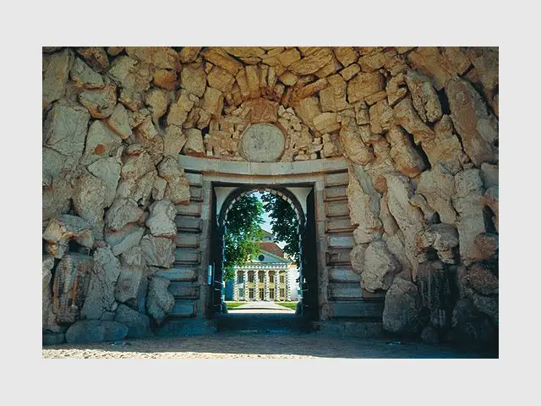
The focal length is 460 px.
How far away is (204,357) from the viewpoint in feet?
19.7

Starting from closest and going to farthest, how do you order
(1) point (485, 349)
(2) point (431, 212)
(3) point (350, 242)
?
(1) point (485, 349) → (2) point (431, 212) → (3) point (350, 242)

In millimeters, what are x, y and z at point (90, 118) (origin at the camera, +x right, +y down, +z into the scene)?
(-3344, -1558, 8562)

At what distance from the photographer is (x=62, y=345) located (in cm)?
708

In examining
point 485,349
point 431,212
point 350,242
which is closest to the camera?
point 485,349

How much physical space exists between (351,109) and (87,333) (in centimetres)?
667

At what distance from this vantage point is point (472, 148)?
25.5 ft

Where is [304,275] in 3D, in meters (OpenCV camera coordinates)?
(0.81, 1.70, 10.88)

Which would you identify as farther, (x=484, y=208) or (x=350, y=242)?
(x=350, y=242)

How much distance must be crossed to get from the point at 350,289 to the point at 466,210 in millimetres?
3015

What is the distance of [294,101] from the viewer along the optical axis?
10.5 metres

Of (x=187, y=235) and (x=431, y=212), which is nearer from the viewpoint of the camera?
(x=431, y=212)

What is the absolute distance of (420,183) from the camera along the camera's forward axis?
28.4ft

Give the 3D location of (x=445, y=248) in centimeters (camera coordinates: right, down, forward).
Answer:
(294, 76, 775)

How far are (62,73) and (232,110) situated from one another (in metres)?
3.73

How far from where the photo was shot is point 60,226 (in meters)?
7.38

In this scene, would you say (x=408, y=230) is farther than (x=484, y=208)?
Yes

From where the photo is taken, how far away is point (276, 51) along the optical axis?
9.60 meters

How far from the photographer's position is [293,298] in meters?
45.3

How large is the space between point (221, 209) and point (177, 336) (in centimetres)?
318

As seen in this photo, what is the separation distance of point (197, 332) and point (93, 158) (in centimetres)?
391

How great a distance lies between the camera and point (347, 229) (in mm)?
9914

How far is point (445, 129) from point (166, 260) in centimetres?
585
